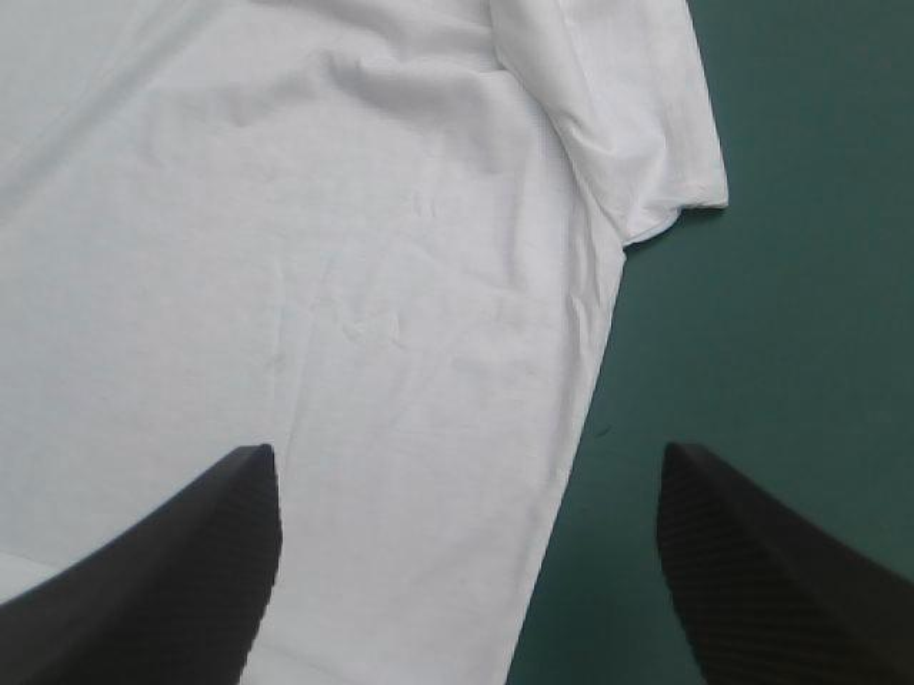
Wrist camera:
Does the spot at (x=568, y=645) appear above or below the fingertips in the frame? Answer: Below
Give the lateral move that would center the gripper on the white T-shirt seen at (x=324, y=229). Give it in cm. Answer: Left 7.6 cm
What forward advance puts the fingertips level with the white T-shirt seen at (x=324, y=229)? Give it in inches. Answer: 11.3 in
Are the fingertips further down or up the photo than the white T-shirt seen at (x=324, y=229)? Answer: Down
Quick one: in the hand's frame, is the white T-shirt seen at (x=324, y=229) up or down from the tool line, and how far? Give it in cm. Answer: Down 2.5 cm
